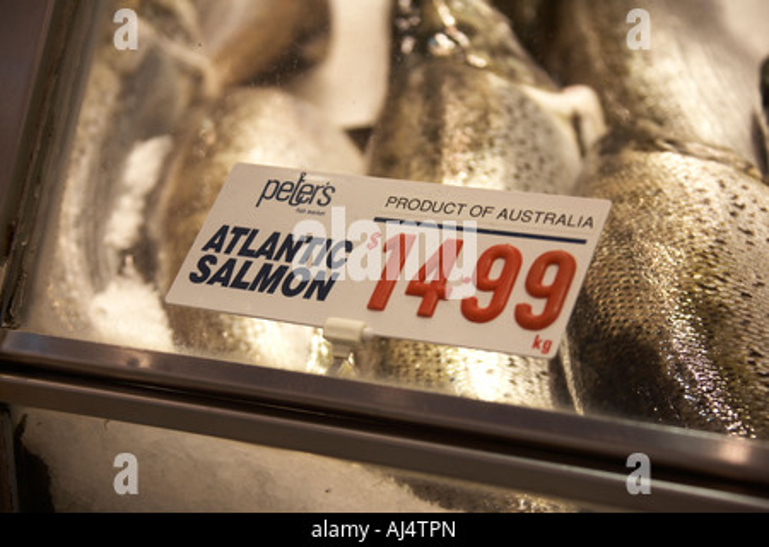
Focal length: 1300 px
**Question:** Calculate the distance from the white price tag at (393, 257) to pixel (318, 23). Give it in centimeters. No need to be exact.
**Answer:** around 21 centimeters

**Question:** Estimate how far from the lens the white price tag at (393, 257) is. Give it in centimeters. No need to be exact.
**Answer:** around 46 centimeters

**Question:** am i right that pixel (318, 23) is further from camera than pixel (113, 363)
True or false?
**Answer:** true

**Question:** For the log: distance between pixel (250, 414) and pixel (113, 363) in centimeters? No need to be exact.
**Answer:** around 5 centimeters

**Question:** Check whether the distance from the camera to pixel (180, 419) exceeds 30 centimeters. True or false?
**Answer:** true

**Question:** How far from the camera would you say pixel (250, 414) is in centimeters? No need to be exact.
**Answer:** around 44 centimeters

